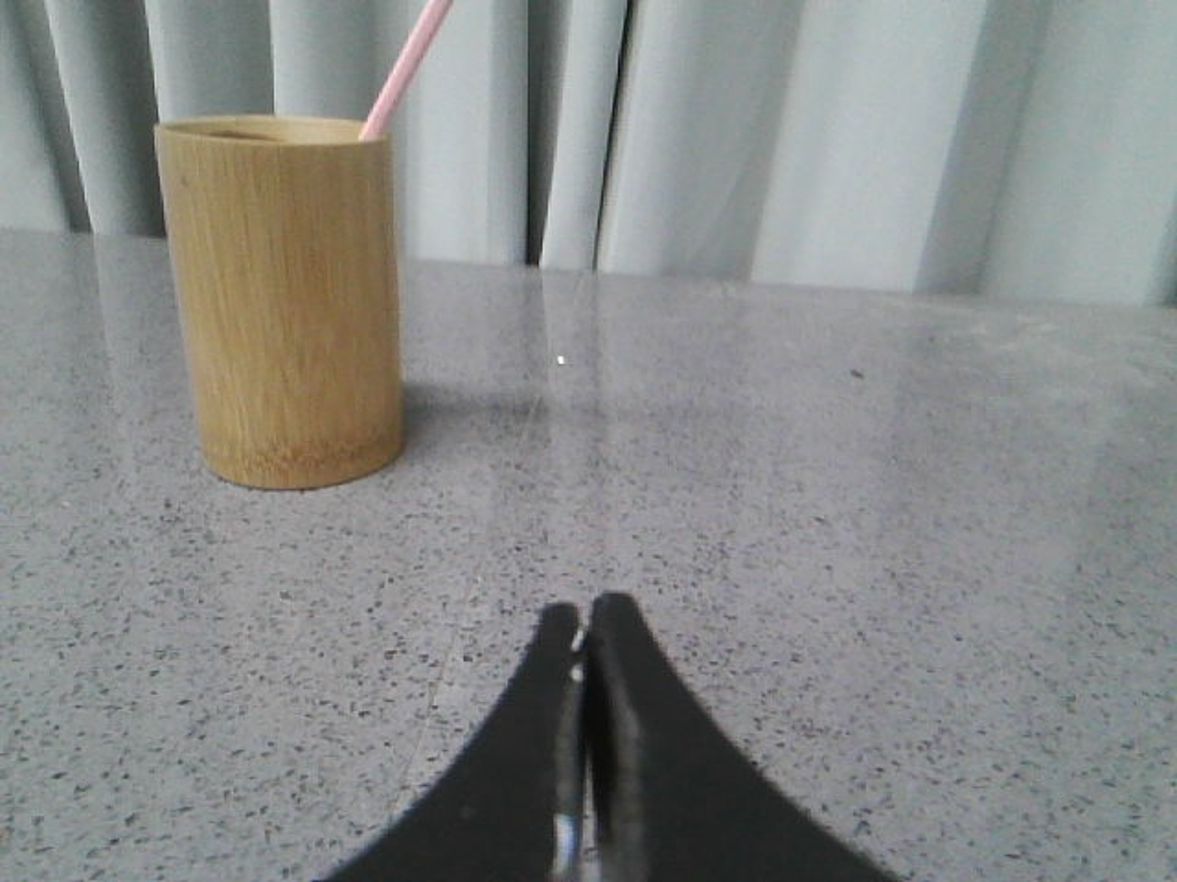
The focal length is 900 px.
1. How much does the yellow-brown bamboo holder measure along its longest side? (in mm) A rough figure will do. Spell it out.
one hundred forty-seven millimetres
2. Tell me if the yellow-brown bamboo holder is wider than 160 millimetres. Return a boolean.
false
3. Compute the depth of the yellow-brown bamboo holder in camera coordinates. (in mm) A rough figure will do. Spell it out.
two hundred ninety-eight millimetres
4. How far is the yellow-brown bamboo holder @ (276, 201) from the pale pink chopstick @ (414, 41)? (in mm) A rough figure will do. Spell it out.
seventy-four millimetres
